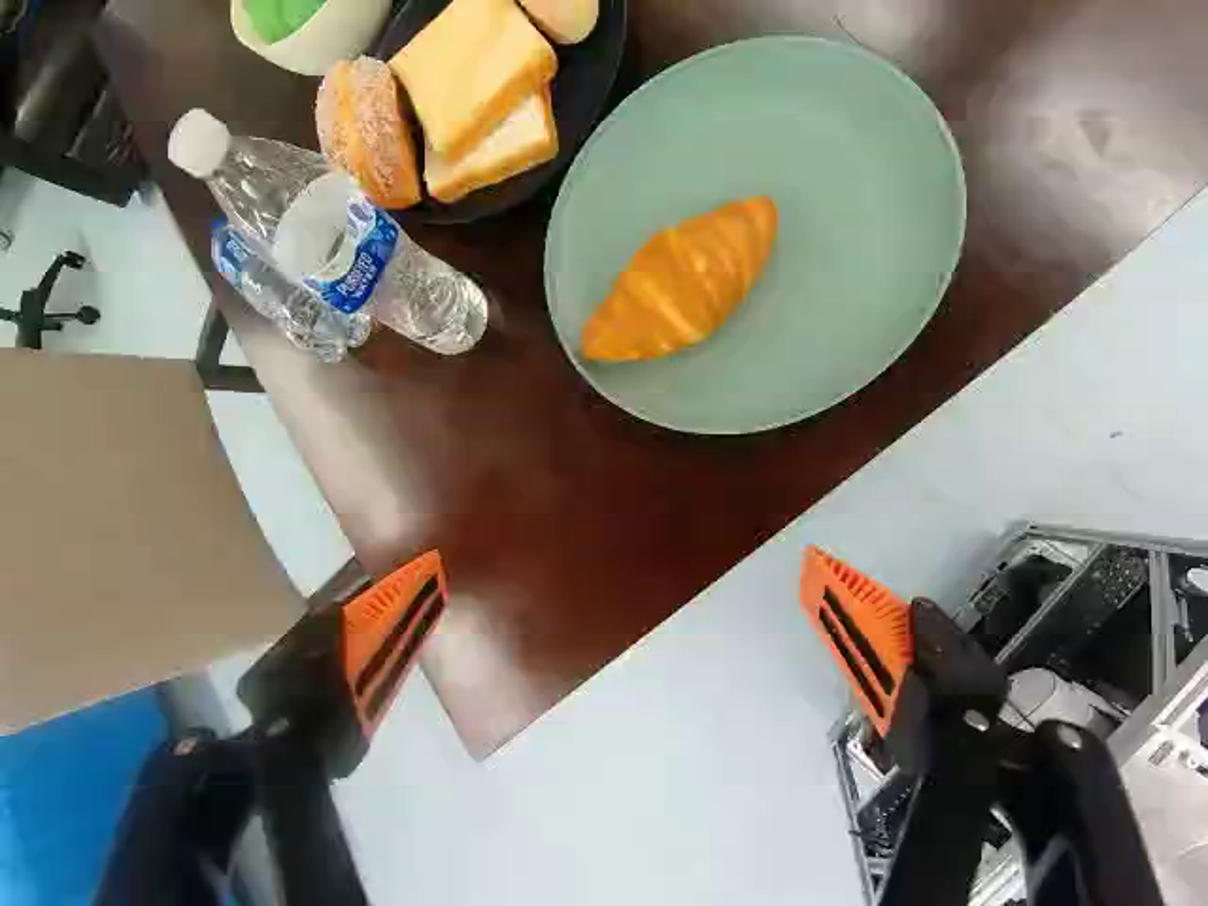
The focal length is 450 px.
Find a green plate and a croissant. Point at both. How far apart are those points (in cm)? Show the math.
Green plate: at (812, 123), depth ~ 27.6 cm
Croissant: at (686, 282), depth ~ 26.1 cm
Gap in the image plane ~ 13.4 cm
Depth gap = 27.6 - 26.1 = 1.5 cm
Straight-line distance = sqrt(gap in the image plane**2 + depth gap**2) = sqrt(13.4**2 + 1.5**2) = 13.5 cm
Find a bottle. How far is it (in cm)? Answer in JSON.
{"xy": [299, 212], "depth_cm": 22.3}
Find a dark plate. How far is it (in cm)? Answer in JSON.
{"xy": [589, 65], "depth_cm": 33.4}
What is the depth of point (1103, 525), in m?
0.776
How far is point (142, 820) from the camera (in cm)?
8.4
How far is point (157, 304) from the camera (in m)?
1.711
